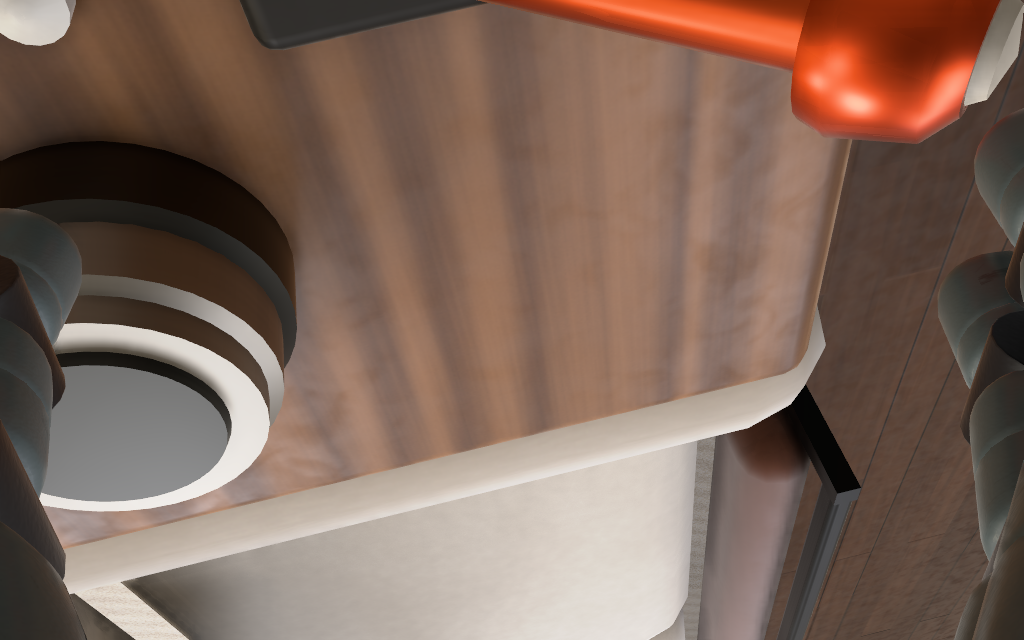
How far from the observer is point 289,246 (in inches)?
15.20

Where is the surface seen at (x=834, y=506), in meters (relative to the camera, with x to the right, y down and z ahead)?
(0.399, 0.231, 1.051)

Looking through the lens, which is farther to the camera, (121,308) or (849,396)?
(849,396)

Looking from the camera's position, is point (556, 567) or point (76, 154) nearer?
point (76, 154)

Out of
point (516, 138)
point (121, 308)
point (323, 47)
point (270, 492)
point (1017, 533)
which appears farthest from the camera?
point (270, 492)

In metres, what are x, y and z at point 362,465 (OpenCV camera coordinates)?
(-0.093, 0.091, 0.529)

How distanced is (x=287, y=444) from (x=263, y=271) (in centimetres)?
18.1

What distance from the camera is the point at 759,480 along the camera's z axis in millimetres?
1114

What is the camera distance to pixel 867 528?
108.30 inches

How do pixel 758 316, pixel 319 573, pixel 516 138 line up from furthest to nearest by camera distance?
pixel 319 573, pixel 758 316, pixel 516 138

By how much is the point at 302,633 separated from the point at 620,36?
40.66 inches

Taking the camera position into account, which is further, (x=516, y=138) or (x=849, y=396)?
(x=849, y=396)

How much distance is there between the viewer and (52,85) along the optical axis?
0.309 metres

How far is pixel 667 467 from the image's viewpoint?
103.6 centimetres

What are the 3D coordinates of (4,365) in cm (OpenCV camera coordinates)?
(-5.7, 0.5, 9.6)

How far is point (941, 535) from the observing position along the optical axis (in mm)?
2922

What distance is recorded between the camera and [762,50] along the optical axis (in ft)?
0.527

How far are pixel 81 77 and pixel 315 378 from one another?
198 millimetres

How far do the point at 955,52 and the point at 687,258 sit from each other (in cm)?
31.0

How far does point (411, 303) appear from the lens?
43.0 cm

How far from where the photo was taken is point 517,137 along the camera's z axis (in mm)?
367

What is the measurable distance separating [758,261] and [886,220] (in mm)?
1340

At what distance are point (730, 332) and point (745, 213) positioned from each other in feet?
0.312
